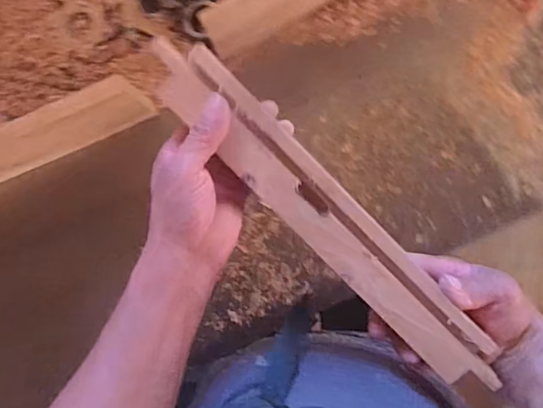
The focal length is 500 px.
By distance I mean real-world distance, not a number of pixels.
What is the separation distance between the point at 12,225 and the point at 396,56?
0.554 meters

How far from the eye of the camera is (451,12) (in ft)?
1.988

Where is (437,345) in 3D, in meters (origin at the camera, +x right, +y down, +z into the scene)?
(0.138, 0.117, 0.424)

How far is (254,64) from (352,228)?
31.1 cm

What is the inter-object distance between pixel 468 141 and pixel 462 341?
27.1 cm

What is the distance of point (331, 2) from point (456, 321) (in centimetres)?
40.0

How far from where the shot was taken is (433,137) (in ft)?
1.999

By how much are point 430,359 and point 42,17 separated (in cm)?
60.8

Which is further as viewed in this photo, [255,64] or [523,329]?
[255,64]

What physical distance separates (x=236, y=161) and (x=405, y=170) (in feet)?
0.948

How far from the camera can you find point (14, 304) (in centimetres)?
67.6

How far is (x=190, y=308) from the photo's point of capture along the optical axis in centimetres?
37.0

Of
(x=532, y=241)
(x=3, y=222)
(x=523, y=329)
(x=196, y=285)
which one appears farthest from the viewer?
(x=532, y=241)

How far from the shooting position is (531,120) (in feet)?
1.980

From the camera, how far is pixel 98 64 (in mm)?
629

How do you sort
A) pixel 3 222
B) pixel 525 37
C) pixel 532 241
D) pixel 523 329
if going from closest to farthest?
pixel 523 329
pixel 525 37
pixel 3 222
pixel 532 241

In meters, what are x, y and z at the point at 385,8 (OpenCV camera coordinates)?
(0.138, -0.237, 0.612)

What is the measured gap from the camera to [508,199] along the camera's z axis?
603 mm

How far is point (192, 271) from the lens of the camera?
369 mm

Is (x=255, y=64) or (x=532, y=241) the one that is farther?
(x=532, y=241)

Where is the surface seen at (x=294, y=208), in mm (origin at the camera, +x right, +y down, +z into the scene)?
(19, 4, 401)

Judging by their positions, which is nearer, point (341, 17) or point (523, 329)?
point (523, 329)

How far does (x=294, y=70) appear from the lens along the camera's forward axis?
628 millimetres
